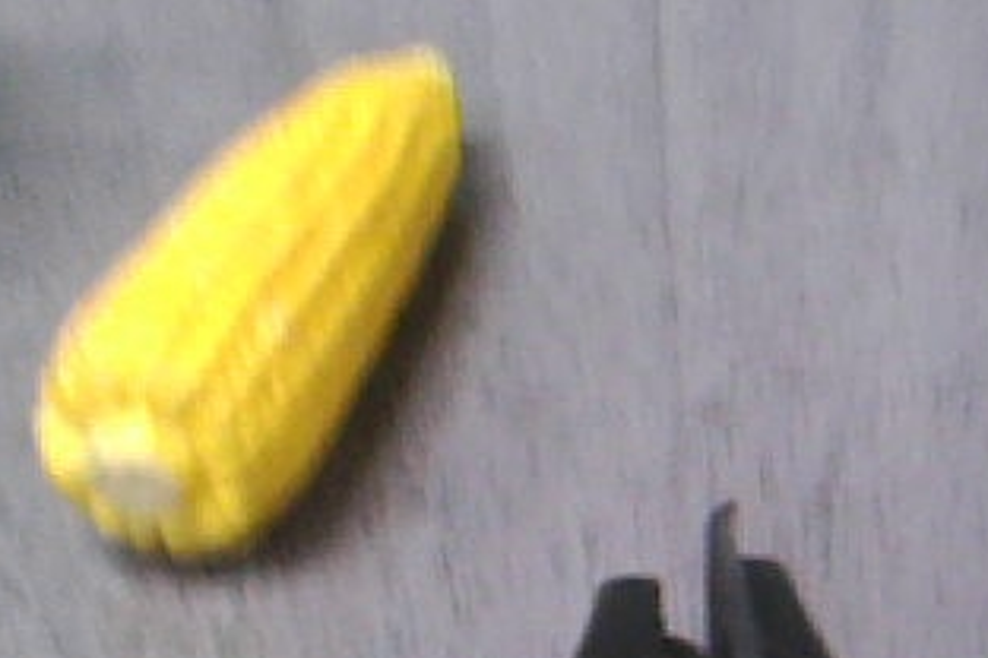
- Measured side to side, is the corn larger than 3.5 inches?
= no
